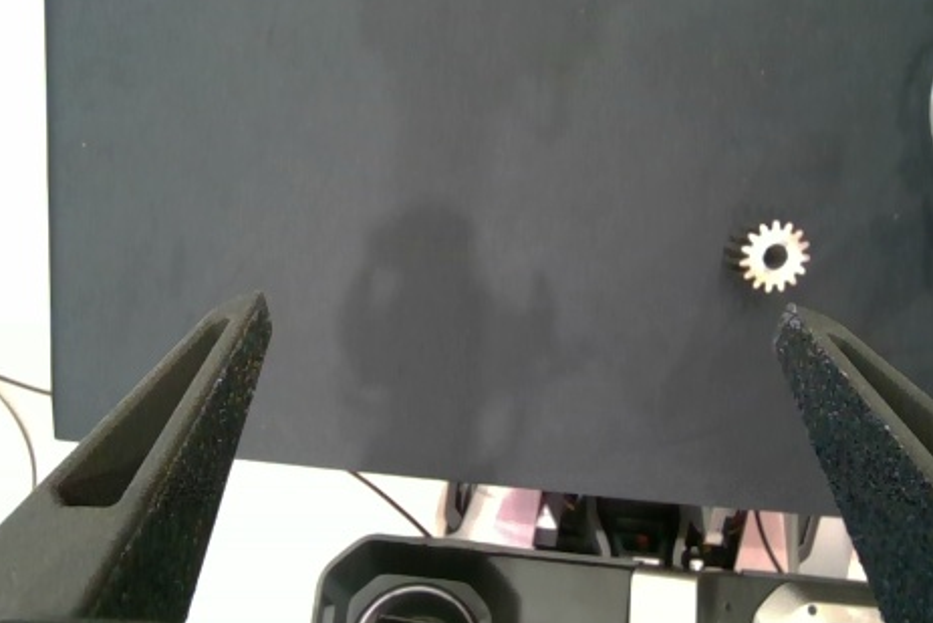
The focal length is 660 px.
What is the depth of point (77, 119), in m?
0.38
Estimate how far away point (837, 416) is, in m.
0.10
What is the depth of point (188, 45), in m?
0.37
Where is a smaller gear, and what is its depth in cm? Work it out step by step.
Location: (766, 253)
Edge pixels: (742, 273), (805, 240)
Apparent size = √((805 − 742)² + (273 − 240)²) = 71 px
Real size ≈ 4.1 cm
Depth = focal length × real size ÷ apparent size = 660 × 4.1 ÷ 71 = 38.1 cm
